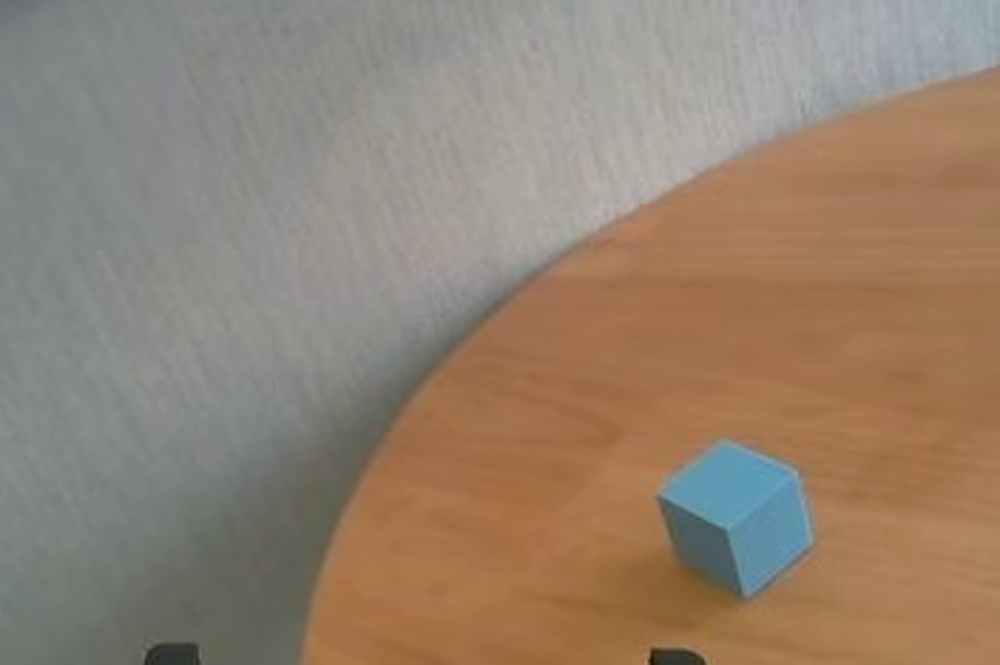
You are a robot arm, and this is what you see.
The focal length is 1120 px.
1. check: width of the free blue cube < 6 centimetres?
yes
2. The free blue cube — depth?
32.6 centimetres
